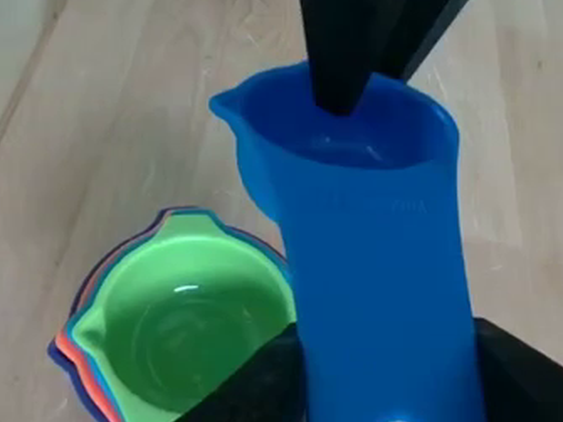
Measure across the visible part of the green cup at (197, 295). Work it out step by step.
Actual size ≈ 6.9 cm
Endpoints: (102, 377), (261, 242)
Apparent size = √((261 − 102)² + (377 − 242)²) = 209 px
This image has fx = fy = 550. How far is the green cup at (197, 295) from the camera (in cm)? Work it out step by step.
Depth = focal length × actual size ÷ apparent size = 550 × 6.9 ÷ 209 = 18.2 cm
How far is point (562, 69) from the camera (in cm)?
39.3
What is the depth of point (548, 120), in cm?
36.2
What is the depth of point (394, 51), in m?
0.161
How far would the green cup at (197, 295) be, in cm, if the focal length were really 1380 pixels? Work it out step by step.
Depth = focal length × actual size ÷ apparent size = 1380 × 6.9 ÷ 209 = 45.6 cm
